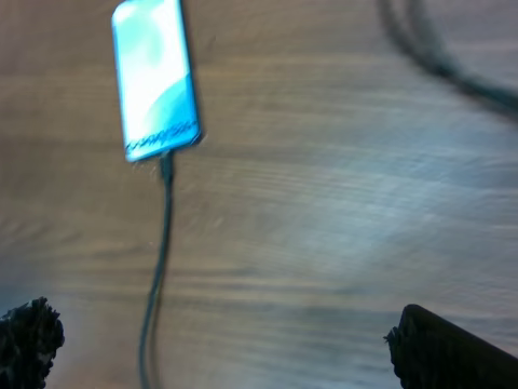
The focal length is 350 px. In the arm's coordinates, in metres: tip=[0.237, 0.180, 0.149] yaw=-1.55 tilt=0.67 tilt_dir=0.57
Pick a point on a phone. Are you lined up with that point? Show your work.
Phone: at (152, 58)
Where the gripper would land, going straight down: (320, 270)
Error right in the picture ≈ -0.140 m
Error up in the picture ≈ 0.180 m
Picture right, in the arm's axes = (cos(yaw), sin(yaw)) = (cos(-1.55), sin(-1.55)) = (0.021, -1.000)
Picture up, in the arm's axes = (-sin(yaw), cos(yaw)) = (1.000, 0.021)
Move = error right × picture right + error up × picture up = -0.140 × (0.021, -1.000) + 0.180 × (1.000, 0.021) = (0.177, 0.144) m
New position = tip + move = (0.237, 0.180) + (0.177, 0.144) = (0.414, 0.324) m
Length of the move = √(0.177² + 0.144²) = 0.228 m
Lined up (within 0.02 m)? 0.228 ≥ 0.02, so no
